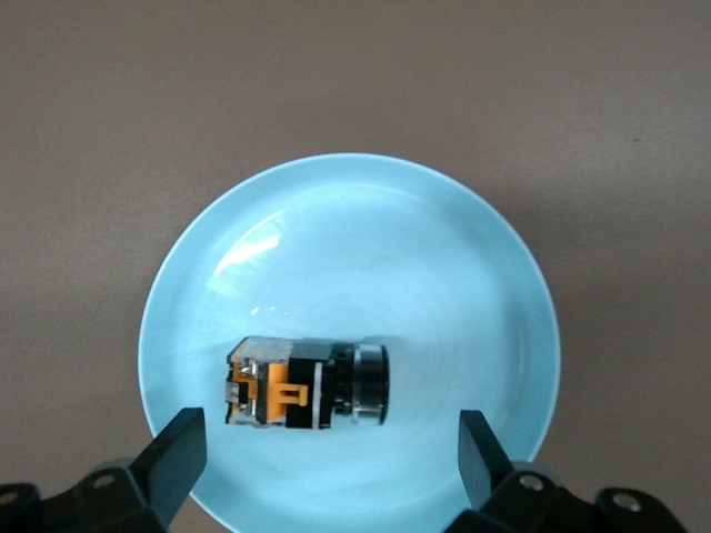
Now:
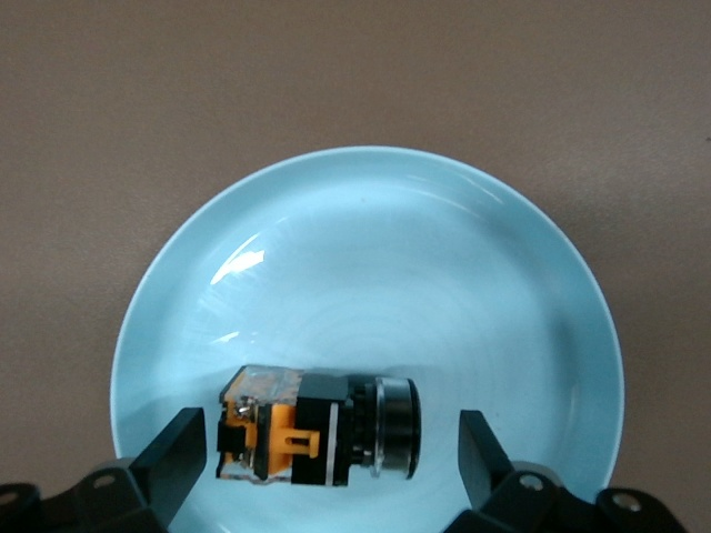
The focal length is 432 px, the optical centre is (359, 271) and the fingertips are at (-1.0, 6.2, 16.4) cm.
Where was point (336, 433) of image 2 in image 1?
[320, 386]
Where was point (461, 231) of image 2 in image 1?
[428, 223]
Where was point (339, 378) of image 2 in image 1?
[325, 345]
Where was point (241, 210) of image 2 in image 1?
[241, 208]
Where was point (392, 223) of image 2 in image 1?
[368, 216]
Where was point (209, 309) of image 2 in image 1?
[216, 290]
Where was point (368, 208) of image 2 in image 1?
[347, 203]
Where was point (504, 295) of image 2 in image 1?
[464, 277]
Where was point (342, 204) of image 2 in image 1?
[326, 201]
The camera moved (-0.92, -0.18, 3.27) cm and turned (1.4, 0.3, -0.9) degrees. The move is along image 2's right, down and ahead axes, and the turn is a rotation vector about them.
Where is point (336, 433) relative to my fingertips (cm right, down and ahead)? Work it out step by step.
Same point in image 1: (320, 386)
Lens distortion: small
With the camera's turn undone = (320, 386) rotated by (-1.4, -0.3, 0.9) degrees = (316, 397)
Disparity in y = 397 - 433 = -36 px
Pixels from centre = 397 - 271 = 126 px
Depth = (focal length * move down - pixels from centre * move ahead) / disparity = (432 * (-0.18) - 126 * 3.27) / (-36) = (-77.76 - 412.02) / (-36) = -489.78 / (-36) = 13.6 cm
Right of the camera = (x - centre x) * depth / focal length = (336 - 359) * 13.6 / 432 = -0.7 cm
Down from the camera = (y - centre y) * depth / focal length = (433 - 271) * 13.6 / 432 = 5.1 cm
Offset = (right, down, depth) - fingertips = (-0.7, 5.1, 13.6) - (-1.0, 6.2, 16.4) = (0.3, -1.1, -2.8) cm
Between the fingers? maybe
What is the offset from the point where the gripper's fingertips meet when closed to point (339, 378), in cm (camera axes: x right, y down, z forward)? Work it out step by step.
Same point in image 1: (325, 345)
Lens distortion: small
With the camera's turn undone = (325, 345) rotated by (-1.4, -0.3, 0.9) degrees = (321, 355)
Disparity in y = 355 - 378 = -23 px
Pixels from centre = 355 - 271 = 84 px
Depth = (focal length * move down - pixels from centre * move ahead) / disparity = (432 * (-0.18) - 84 * 3.27) / (-23) = (-77.76 - 274.68) / (-23) = -352.44 / (-23) = 15.3 cm
Right of the camera = (x - centre x) * depth / focal length = (339 - 359) * 15.3 / 432 = -0.7 cm
Down from the camera = (y - centre y) * depth / focal length = (378 - 271) * 15.3 / 432 = 3.8 cm
Offset = (right, down, depth) - fingertips = (-0.7, 3.8, 15.3) - (-1.0, 6.2, 16.4) = (0.3, -2.4, -1.1) cm
Between the fingers? no
